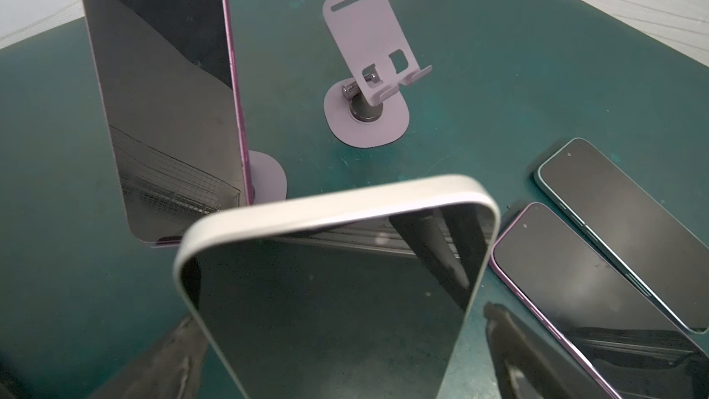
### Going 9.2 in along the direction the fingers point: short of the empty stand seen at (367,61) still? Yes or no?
no

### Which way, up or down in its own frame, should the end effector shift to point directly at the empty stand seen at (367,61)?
up

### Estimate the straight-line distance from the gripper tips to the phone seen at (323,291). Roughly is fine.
4 cm

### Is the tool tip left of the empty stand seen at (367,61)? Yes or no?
yes

